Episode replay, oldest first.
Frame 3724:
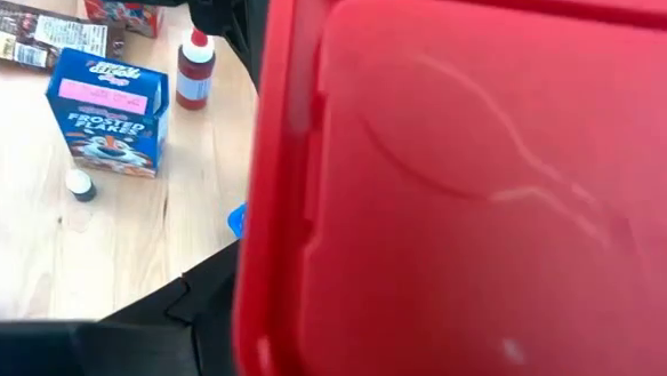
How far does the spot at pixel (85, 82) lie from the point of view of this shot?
about 25.0cm
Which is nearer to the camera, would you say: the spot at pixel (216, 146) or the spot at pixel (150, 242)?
the spot at pixel (150, 242)
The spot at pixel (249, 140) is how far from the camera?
about 42.7cm
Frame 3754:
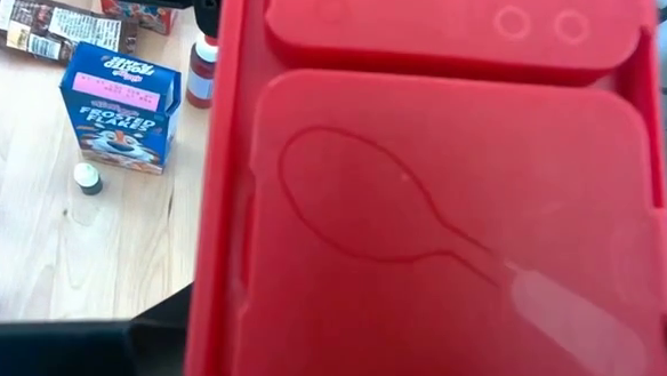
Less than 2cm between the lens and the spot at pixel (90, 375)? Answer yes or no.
no
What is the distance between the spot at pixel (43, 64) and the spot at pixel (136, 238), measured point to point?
about 20.1cm
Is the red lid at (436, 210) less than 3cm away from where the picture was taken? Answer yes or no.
no
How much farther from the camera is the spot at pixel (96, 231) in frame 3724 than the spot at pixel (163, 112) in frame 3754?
6.1cm
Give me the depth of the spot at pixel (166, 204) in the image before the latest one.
about 36.6cm
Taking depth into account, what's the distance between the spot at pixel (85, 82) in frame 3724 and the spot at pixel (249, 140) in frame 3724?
about 19.3cm
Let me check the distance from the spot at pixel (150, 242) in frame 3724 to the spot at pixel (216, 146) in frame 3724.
about 12.3cm
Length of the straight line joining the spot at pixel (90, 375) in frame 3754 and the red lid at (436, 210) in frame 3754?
about 4.2cm
